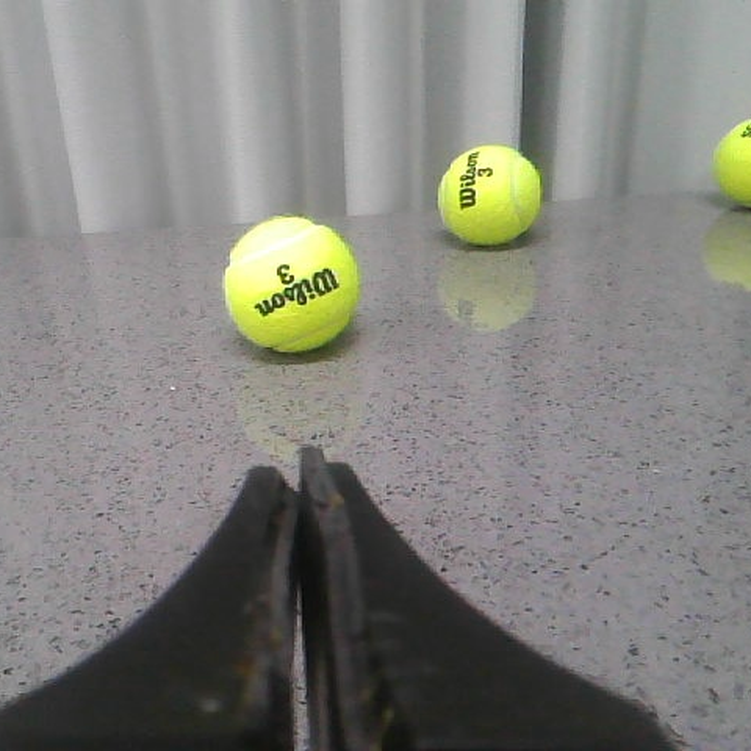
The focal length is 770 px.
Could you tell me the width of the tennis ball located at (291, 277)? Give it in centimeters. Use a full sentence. The estimated width of the tennis ball located at (291, 277) is 6.4 centimeters.
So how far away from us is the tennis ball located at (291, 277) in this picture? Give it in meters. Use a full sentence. Measured from the camera, the tennis ball located at (291, 277) is 0.355 meters away.
